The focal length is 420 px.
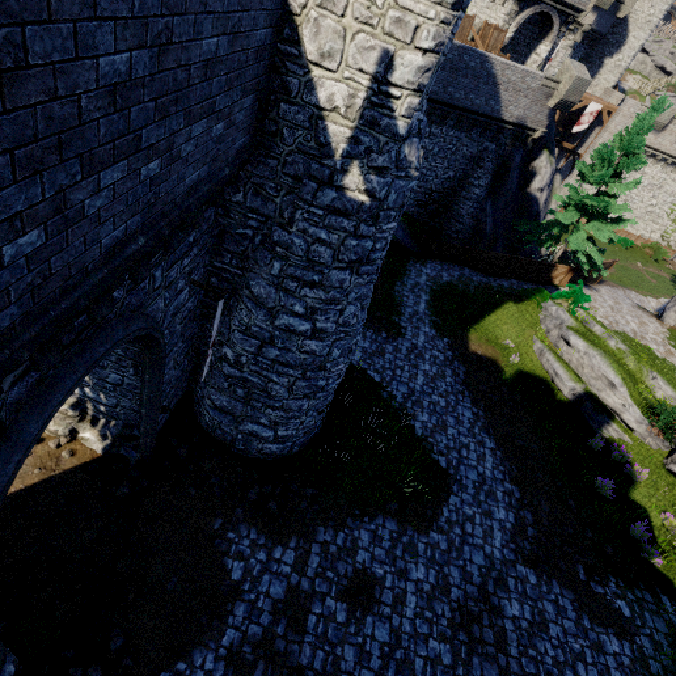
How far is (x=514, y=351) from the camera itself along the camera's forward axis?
21395mm

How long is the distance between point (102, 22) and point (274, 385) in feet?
29.9

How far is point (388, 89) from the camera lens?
23.5 ft

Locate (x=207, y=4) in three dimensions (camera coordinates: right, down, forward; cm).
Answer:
(-141, -361, 422)

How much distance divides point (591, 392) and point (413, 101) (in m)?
16.8

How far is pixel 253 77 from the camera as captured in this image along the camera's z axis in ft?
21.3

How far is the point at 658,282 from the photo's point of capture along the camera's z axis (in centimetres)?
3902

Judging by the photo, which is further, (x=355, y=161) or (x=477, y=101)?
(x=477, y=101)

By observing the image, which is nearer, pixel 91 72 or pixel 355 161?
pixel 91 72

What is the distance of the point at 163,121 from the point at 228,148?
2512mm

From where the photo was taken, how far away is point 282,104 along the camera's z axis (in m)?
7.58

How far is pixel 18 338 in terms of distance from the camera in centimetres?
341

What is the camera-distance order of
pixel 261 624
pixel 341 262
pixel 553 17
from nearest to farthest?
pixel 341 262 → pixel 261 624 → pixel 553 17

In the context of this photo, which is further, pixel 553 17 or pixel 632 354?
pixel 553 17

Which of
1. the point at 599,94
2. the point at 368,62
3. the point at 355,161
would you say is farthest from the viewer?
the point at 599,94

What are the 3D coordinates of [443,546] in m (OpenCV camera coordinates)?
(3.06, 6.15, 13.14)

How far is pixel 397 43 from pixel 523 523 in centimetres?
1446

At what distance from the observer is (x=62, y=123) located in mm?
2927

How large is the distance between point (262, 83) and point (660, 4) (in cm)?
4889

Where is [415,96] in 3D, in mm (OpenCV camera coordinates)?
(1348, -4271, 7245)

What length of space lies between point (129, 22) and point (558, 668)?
15636mm

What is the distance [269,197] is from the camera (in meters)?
8.81

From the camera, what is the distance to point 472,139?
24741 mm
